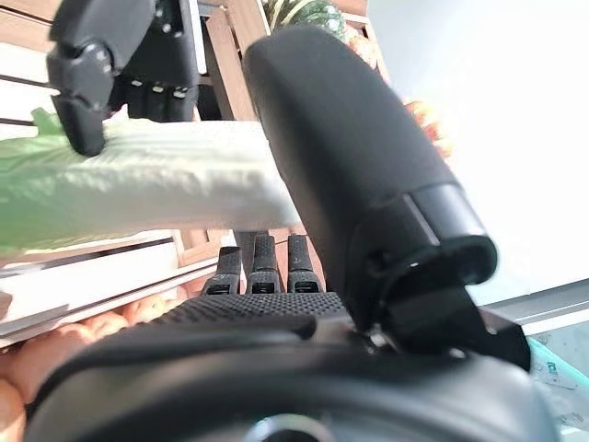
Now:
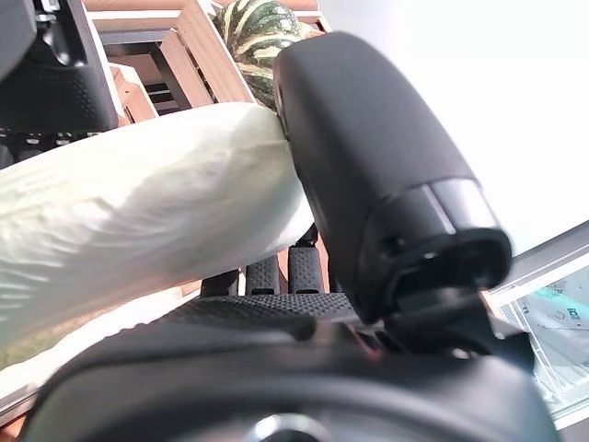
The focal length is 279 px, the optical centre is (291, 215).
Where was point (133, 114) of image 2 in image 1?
hidden
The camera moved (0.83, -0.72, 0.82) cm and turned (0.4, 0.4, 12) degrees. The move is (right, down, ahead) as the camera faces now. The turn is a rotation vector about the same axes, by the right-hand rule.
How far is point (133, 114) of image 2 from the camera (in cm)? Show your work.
Match in image 1: hidden, so can't triangulate
Depth by eye ≈ 56.3 cm
